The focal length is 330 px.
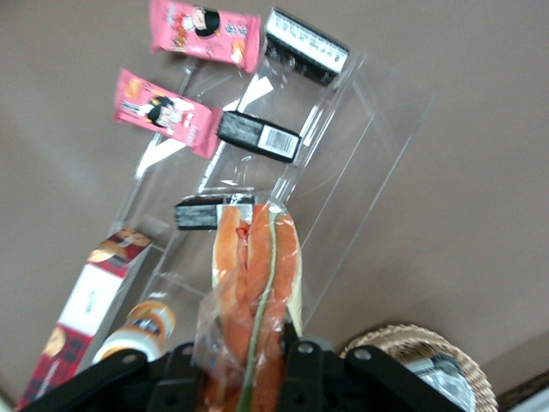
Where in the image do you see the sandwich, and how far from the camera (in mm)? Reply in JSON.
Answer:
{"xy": [256, 282], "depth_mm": 149}

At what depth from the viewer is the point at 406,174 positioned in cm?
44.8

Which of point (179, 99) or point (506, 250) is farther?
point (506, 250)

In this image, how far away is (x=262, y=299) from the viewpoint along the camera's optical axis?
5.51 inches

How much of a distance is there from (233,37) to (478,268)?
1.470ft

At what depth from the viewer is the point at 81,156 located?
1.409 feet

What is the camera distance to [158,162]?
0.434 metres

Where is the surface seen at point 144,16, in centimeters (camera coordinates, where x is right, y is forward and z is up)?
(-16.5, 40.4, 23.4)

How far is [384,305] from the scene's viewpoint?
47.8 cm

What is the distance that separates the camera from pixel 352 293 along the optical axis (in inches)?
18.65

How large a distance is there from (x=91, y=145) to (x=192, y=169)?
134mm

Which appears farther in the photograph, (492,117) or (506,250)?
(506,250)

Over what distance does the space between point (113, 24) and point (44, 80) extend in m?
0.113

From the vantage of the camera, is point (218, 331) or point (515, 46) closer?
point (218, 331)

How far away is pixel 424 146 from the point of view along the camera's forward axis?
442mm

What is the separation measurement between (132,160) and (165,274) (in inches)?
6.29

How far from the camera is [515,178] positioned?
45.3 centimetres

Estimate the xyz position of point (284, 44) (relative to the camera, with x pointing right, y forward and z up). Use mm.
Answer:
(5, 282, 139)
